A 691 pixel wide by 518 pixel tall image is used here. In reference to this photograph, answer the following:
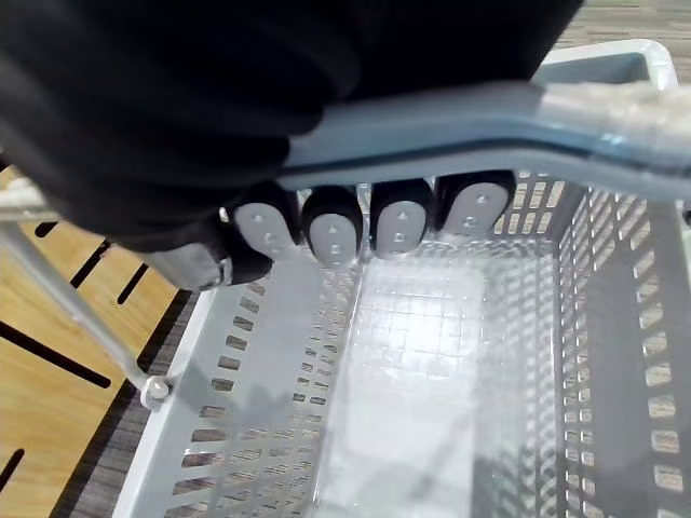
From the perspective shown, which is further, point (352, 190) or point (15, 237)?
point (15, 237)

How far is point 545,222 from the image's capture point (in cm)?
31.8

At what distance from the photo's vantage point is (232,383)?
0.747ft

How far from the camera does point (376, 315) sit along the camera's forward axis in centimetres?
36.9

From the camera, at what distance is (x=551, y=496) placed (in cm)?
26.0

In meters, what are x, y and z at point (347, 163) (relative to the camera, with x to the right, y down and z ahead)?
(0.002, -0.023, 0.068)

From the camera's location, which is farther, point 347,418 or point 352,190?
point 347,418

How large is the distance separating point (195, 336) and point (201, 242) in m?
0.139

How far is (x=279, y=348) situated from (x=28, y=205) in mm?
208

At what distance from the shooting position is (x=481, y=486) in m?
0.285

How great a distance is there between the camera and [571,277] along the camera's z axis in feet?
0.923

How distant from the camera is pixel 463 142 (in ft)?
0.199

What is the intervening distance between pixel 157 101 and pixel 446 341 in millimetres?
336

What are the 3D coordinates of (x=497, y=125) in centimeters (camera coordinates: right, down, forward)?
(2.8, -2.6, 5.7)

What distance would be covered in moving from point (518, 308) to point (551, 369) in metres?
0.061

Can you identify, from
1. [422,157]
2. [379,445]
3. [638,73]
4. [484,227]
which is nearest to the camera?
[422,157]

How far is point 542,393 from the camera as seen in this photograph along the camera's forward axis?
295mm

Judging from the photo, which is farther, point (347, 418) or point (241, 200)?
point (347, 418)

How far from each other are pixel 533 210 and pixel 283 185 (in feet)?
1.009

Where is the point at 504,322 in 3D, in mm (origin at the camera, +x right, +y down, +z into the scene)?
(167, 50, 326)

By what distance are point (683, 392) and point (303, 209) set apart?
0.154m

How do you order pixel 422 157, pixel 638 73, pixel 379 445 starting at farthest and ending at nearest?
pixel 379 445 > pixel 638 73 > pixel 422 157

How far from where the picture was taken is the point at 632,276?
0.589ft
